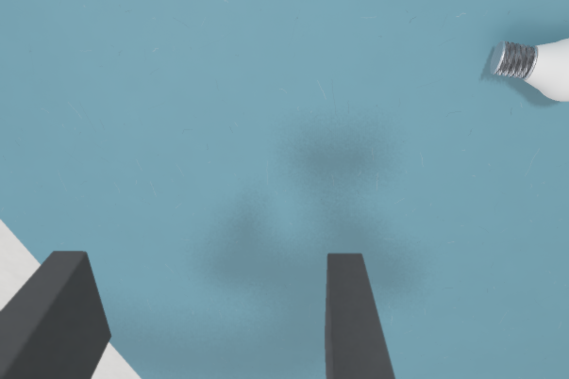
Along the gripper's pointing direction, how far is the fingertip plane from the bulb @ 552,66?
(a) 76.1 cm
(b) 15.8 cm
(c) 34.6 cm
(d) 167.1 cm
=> (b)
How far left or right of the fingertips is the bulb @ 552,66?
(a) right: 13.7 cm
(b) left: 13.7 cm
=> (a)
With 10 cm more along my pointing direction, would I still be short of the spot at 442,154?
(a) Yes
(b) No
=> (a)
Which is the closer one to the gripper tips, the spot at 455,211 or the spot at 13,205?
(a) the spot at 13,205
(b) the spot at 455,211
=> (b)
